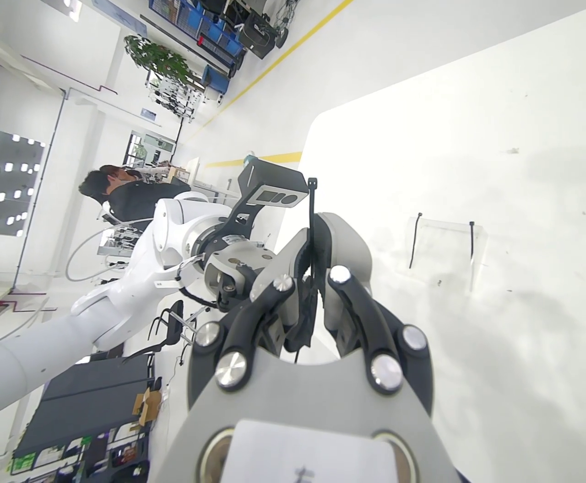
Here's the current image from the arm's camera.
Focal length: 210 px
Operator: Tell me the distance from the camera to the sheet located at (447,269). A rough figure will do.
Robot: About 0.30 meters from the camera.
Operator: Measure the straight-line distance from the sheet located at (447,269) to pixel (263,138). A rough figure will do.
Robot: Looks like 2.77 meters.
Operator: how far is pixel (402,203) from pixel (103,150) in real life
A rough figure will do.
Robot: Approximately 7.56 meters.
Operator: If you stretched a string from pixel (485,312) straight to pixel (501,131), how long would it be? A rough figure will do.
Robot: Around 0.25 meters.
Operator: What's the range from the camera to pixel (402,203)? A rough figure will do.
Robot: It's 0.38 meters away.
Operator: Pixel (103,150) — depth? A rough figure will do.
Robot: Close to 5.24 meters.
Operator: Pixel (307,90) is how far from the camera? A rough figure will do.
Robot: It's about 2.08 meters away.
Operator: What is the depth value of pixel (524,29)? A rough figure will do.
Robot: 0.86 meters, roughly.
